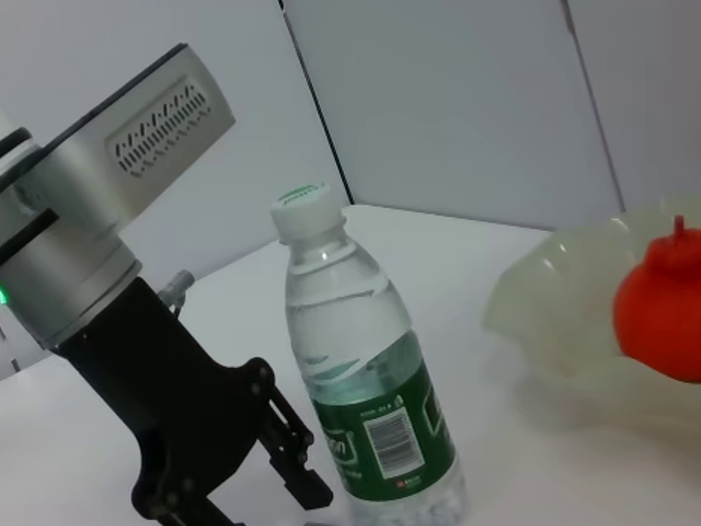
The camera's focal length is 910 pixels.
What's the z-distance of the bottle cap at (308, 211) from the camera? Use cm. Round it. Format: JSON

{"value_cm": 42}

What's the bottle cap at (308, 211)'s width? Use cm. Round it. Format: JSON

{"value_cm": 2}

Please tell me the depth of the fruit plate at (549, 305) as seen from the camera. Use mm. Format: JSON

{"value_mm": 555}

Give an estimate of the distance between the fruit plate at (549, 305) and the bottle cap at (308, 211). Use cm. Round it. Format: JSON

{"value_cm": 21}

